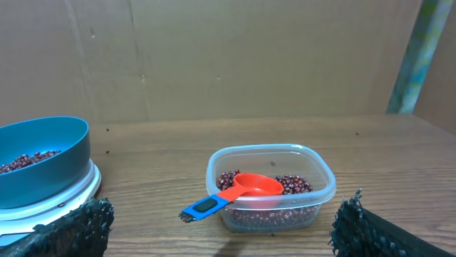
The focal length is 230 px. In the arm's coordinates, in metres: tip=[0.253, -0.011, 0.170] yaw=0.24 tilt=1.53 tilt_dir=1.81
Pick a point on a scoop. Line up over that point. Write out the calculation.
Scoop: at (258, 182)
Going straight down, the gripper lands: below the picture
Offset right in the picture ≈ 0.041 m
Offset up in the picture ≈ 0.179 m
Picture right, in the arm's axes = (cos(yaw), sin(yaw)) = (cos(0.24), sin(0.24)) = (0.971, 0.238)
Picture up, in the arm's axes = (-sin(yaw), cos(yaw)) = (-0.238, 0.971)
Move = offset right × picture right + offset up × picture up = 0.041 × (0.971, 0.238) + 0.179 × (-0.238, 0.971) = (-0.003, 0.184) m
Goal = tip + move = (0.253, -0.011) + (-0.003, 0.184) = (0.250, 0.173) m
Length of the move = √((-0.003)² + 0.184²) = 0.184 m
Lined up before the move (within 0.02 m)? 0.184 ≥ 0.02, so no
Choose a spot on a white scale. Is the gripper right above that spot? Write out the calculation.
White scale: at (19, 218)
Going straight down, the gripper lands: below the picture
Offset right in the picture ≈ -0.265 m
Offset up in the picture ≈ 0.137 m
Picture right, in the arm's axes = (cos(yaw), sin(yaw)) = (cos(0.24), sin(0.24)) = (0.971, 0.238)
Picture up, in the arm's axes = (-sin(yaw), cos(yaw)) = (-0.238, 0.971)
Move = offset right × picture right + offset up × picture up = -0.265 × (0.971, 0.238) + 0.137 × (-0.238, 0.971) = (-0.290, 0.070) m
Goal = tip + move = (0.253, -0.011) + (-0.290, 0.070) = (-0.037, 0.059) m
Length of the move = √((-0.290)² + 0.070²) = 0.298 m
Lined up (within 0.02 m)? 0.298 ≥ 0.02, so no
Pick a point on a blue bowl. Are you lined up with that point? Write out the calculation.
Blue bowl: at (41, 135)
Going straight down, the gripper lands: below the picture
Offset right in the picture ≈ -0.317 m
Offset up in the picture ≈ 0.270 m
Picture right, in the arm's axes = (cos(yaw), sin(yaw)) = (cos(0.24), sin(0.24)) = (0.971, 0.238)
Picture up, in the arm's axes = (-sin(yaw), cos(yaw)) = (-0.238, 0.971)
Move = offset right × picture right + offset up × picture up = -0.317 × (0.971, 0.238) + 0.270 × (-0.238, 0.971) = (-0.372, 0.187) m
Goal = tip + move = (0.253, -0.011) + (-0.372, 0.187) = (-0.119, 0.176) m
Length of the move = √((-0.372)² + 0.187²) = 0.416 m
Lined up (within 0.02 m)? 0.416 ≥ 0.02, so no
